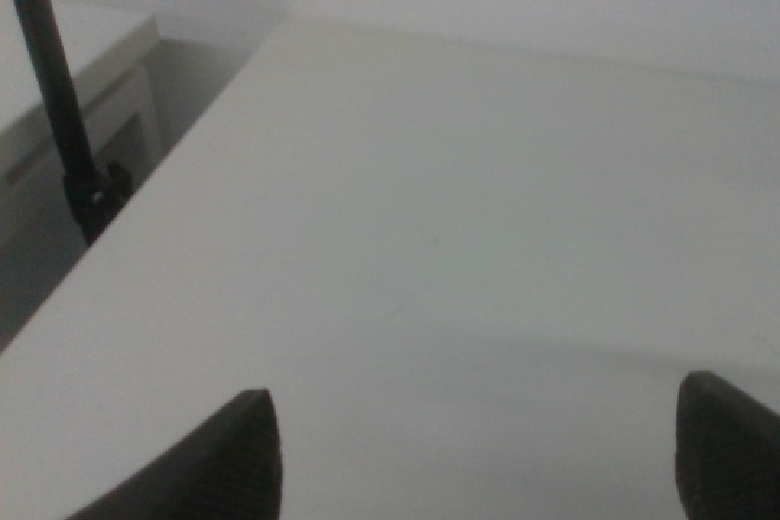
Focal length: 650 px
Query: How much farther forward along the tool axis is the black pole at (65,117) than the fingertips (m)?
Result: 0.300 m
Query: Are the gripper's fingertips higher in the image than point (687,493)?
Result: yes
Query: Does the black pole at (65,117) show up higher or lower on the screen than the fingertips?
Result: higher
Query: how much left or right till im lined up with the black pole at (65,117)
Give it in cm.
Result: 24.2 cm to the left
